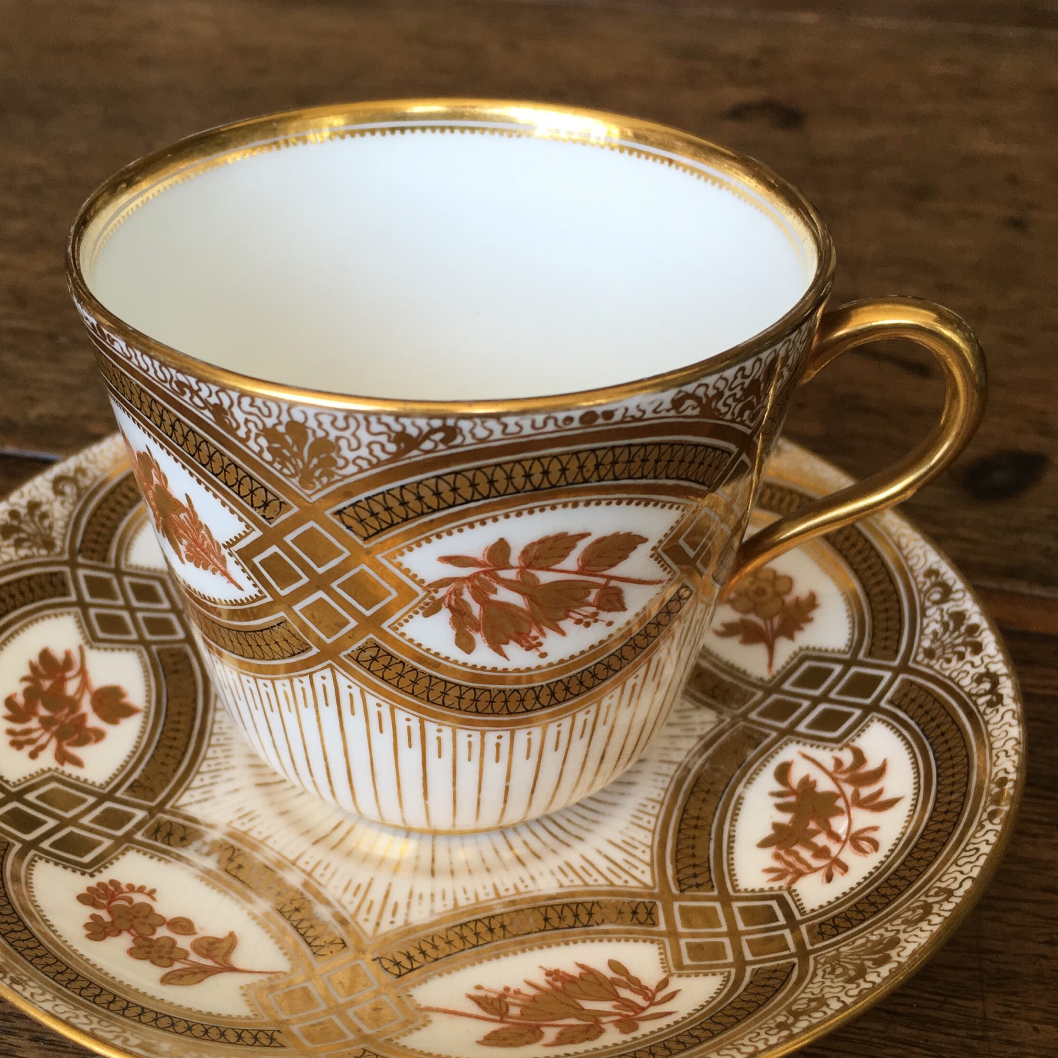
### Give me the range from the camera to the saucer. A rough figure will do. Tell me briefly.
Estimated at 189 mm.

### What's the camera's distance to the cup handle located at (923, 455)? A rough figure will do. Tell me briefly.
It's 192 mm away.

